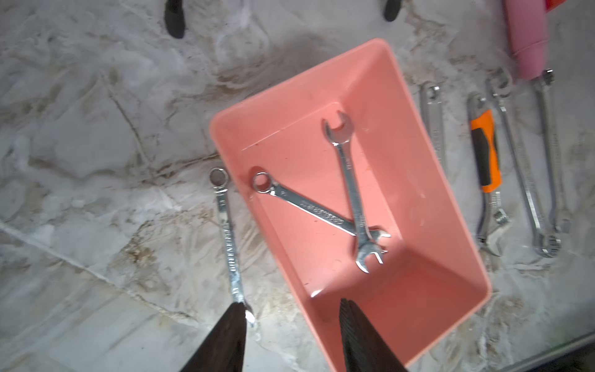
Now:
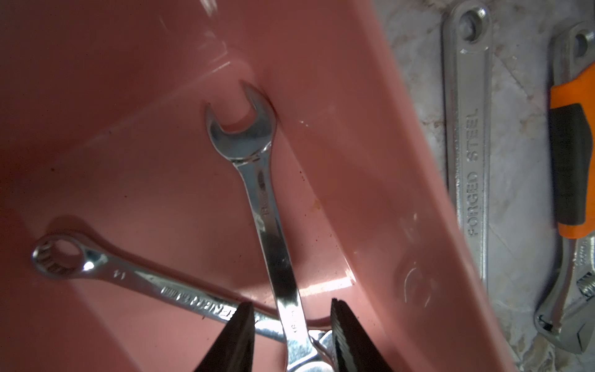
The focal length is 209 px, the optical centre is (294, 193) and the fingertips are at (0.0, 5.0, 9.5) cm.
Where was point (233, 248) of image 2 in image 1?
[331, 186]
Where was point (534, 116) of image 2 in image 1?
[464, 133]
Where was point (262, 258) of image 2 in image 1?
[344, 193]
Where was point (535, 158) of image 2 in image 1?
[467, 153]
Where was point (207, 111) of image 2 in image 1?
[324, 122]
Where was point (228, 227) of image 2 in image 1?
[329, 175]
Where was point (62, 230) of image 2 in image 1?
[261, 171]
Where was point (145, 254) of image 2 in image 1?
[291, 186]
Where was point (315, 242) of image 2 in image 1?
[368, 187]
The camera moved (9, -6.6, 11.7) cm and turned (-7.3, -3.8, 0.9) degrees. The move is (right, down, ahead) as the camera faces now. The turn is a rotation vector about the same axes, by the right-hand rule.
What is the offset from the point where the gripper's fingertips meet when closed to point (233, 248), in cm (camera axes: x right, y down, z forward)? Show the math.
Match in image 1: (331, 186)
Lens distortion: small
Corrected for the turn = (331, 186) rotated by (7.3, 3.8, -0.9) degrees = (346, 158)
Shift in x = 346 - 233 = 113 px
Pixels from centre = 346 - 294 = 52 px
Depth = (focal length × move right - pixels from centre × move ahead) / shift = (209 × 9 - 52 × 11.7) / 113 = (1881 - 608.4) / 113 = 1272.6 / 113 = 11.3 cm
Right of the camera ≈ -3.3 cm
Down from the camera ≈ 2.7 cm
From the fingertips = (right, down, depth) - fingertips = (-3.3, 2.7, 11.3) - (0.0, 5.0, 9.5) = (-3.3, -2.3, 1.8) cm
Would the fingertips close on that exact spot? no
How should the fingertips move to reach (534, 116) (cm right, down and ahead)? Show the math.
Match in image 1: (464, 133)
Lens distortion: small
Corrected for the turn = (464, 133) rotated by (7.3, 3.8, -0.9) degrees = (497, 95)
Shift in x = 497 - 534 = -37 px
Pixels from centre = 497 - 294 = 203 px
Depth = (focal length × move right - pixels from centre × move ahead) / shift = (209 × 9 - 203 × 11.7) / (-37) = (1881 - 2375.1) / (-37) = -494.1 / (-37) = 13.4 cm
Right of the camera ≈ 15.4 cm
Down from the camera ≈ -4.7 cm
From the fingertips = (right, down, depth) - fingertips = (15.4, -4.7, 13.4) - (0.0, 5.0, 9.5) = (15.4, -9.7, 3.9) cm
Would the fingertips close on that exact spot? no
